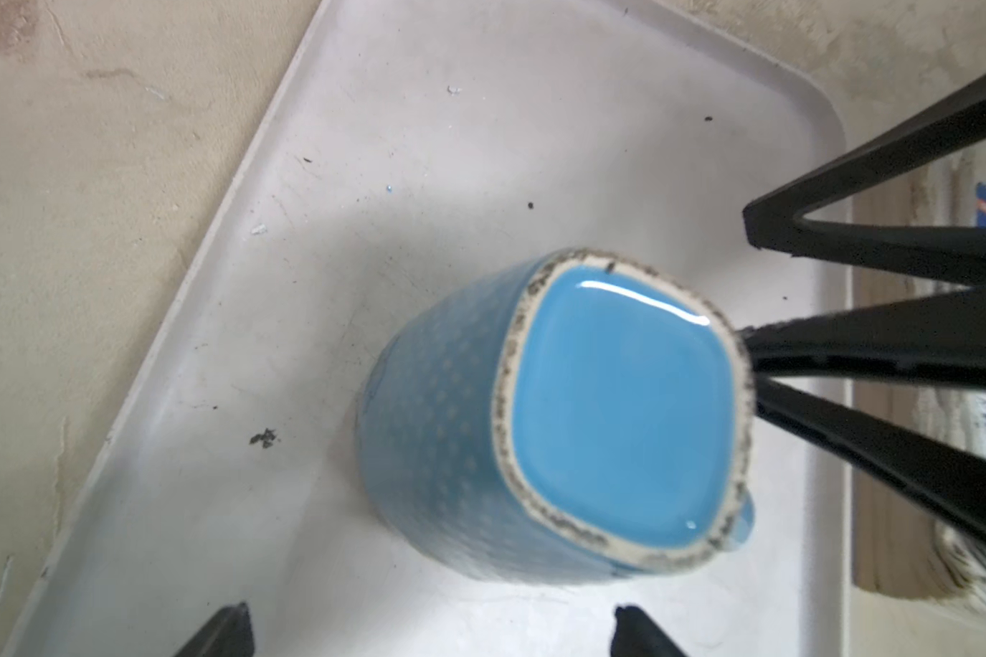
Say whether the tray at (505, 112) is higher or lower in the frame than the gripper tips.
higher
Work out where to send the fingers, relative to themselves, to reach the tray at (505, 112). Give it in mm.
37 millimeters to the right, 64 millimeters up, 177 millimeters forward
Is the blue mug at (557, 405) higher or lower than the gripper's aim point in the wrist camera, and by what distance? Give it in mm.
37 millimeters up
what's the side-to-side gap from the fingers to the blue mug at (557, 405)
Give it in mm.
22 millimeters to the right
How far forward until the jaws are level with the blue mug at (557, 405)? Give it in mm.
6 millimeters
